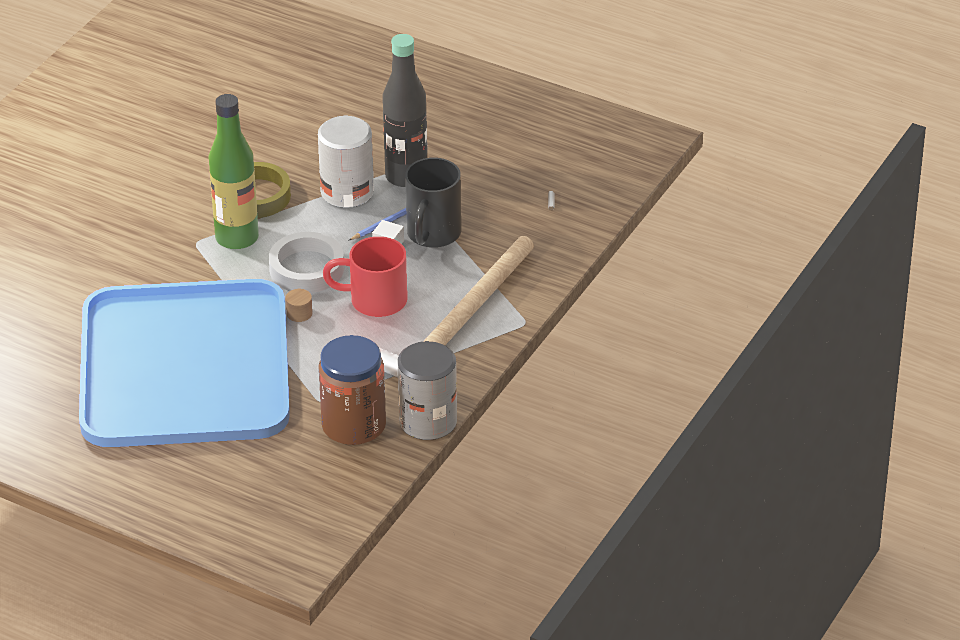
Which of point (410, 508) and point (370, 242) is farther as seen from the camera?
point (410, 508)

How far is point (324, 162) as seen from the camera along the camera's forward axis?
4273mm

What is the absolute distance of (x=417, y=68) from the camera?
4.56m

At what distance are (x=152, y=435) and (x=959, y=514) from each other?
147.3 centimetres

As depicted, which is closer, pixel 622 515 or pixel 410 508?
pixel 622 515

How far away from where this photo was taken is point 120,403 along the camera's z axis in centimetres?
401.1

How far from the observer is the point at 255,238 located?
4.26 metres

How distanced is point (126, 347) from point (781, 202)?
1674 millimetres

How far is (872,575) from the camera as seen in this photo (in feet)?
15.55

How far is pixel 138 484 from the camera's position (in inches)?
153.68

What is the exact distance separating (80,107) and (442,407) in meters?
0.88

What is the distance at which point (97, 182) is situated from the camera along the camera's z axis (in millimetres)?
4361

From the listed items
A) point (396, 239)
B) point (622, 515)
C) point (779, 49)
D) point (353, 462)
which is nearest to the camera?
point (622, 515)

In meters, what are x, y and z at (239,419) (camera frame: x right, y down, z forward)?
(-0.308, 0.127, 3.987)

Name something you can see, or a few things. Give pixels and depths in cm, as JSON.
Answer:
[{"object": "mug", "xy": [374, 276], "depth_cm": 409.4}, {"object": "bottle", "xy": [232, 179], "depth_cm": 416.8}]

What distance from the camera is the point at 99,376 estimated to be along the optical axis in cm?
405.0

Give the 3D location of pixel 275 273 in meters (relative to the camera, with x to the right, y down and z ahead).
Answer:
(-0.275, -0.062, 4.180)

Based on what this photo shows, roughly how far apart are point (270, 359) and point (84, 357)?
0.794 feet
